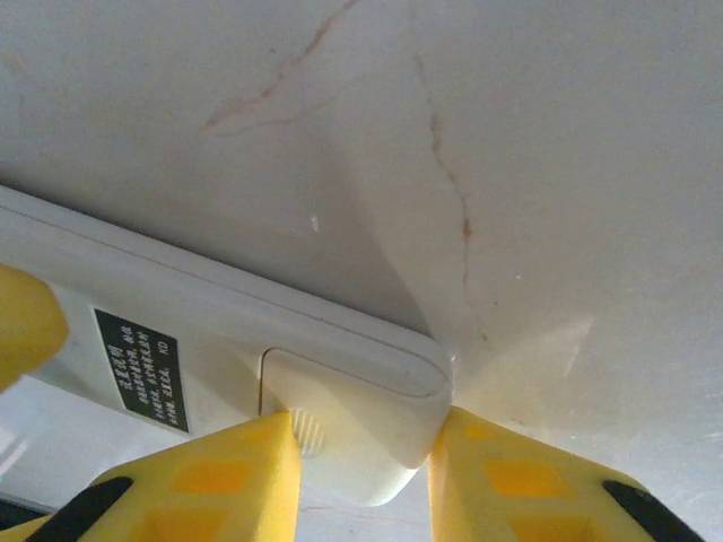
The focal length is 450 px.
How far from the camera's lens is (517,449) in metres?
0.072

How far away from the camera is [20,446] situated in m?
0.225

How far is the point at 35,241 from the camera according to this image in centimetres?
8.3

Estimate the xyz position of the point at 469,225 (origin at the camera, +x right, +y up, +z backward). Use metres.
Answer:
(0.016, 0.007, -0.067)

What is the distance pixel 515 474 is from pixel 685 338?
0.108ft

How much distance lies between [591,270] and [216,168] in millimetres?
61

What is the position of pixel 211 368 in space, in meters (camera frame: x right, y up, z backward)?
(-0.029, -0.019, -0.087)

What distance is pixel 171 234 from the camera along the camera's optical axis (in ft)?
0.289

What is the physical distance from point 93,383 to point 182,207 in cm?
5.5

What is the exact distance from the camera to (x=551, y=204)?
0.061 m

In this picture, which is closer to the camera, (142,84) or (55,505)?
(142,84)

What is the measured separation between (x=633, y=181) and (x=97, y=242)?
9.0 centimetres

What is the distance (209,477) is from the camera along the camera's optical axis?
0.219 ft

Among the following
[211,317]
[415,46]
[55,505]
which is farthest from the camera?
[55,505]

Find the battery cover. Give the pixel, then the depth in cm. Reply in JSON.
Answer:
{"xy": [356, 412], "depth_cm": 8.2}

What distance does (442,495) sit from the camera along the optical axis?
7.5 cm

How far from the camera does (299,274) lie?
0.274ft

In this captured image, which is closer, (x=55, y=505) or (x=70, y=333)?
(x=70, y=333)
